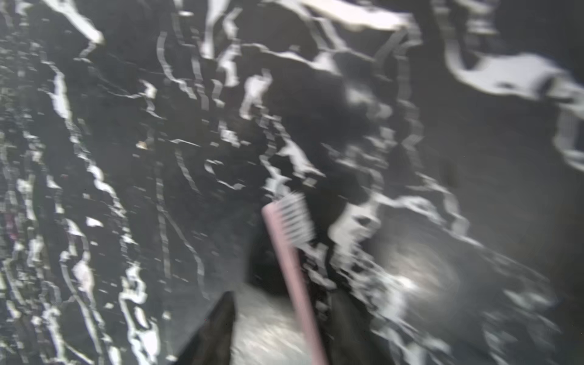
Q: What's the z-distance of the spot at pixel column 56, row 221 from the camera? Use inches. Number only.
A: 5.2
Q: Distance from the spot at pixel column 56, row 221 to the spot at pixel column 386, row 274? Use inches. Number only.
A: 7.7
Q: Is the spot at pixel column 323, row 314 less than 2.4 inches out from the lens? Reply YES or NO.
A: NO
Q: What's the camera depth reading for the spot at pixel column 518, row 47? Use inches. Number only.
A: 2.9
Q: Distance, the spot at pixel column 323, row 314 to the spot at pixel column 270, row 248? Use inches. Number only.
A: 1.5
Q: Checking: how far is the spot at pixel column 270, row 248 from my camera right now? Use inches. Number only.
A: 3.9
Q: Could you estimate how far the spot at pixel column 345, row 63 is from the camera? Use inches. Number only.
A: 3.4
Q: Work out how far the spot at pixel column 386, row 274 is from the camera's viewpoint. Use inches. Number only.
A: 3.4
